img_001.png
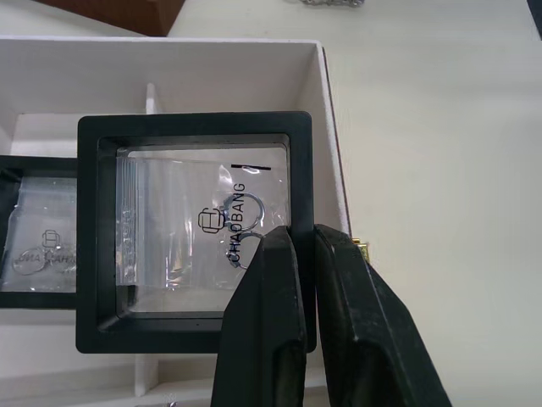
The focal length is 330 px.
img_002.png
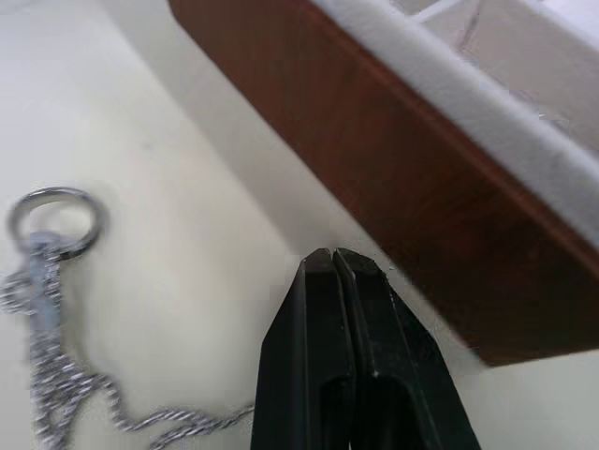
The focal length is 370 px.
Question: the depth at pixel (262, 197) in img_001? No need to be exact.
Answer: The range from the camera to pixel (262, 197) in img_001 is 106 mm.

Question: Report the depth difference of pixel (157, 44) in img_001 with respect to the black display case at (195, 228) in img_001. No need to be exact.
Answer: From the camera, pixel (157, 44) in img_001 is more distant than the black display case at (195, 228) in img_001 by 32 mm.

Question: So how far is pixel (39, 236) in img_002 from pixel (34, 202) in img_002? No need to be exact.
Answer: The actual distance between pixel (39, 236) in img_002 and pixel (34, 202) in img_002 is close to 14 mm.

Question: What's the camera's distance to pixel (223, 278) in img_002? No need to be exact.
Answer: The camera depth at pixel (223, 278) in img_002 is 102 mm.

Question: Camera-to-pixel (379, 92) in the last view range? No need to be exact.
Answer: The depth of pixel (379, 92) in the last view is 69 mm.

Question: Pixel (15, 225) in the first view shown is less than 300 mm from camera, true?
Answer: Yep

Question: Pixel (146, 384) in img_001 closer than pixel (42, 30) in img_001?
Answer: Yep

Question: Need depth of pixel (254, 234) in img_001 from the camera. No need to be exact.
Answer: Pixel (254, 234) in img_001 has a depth from the camera of 107 mm.

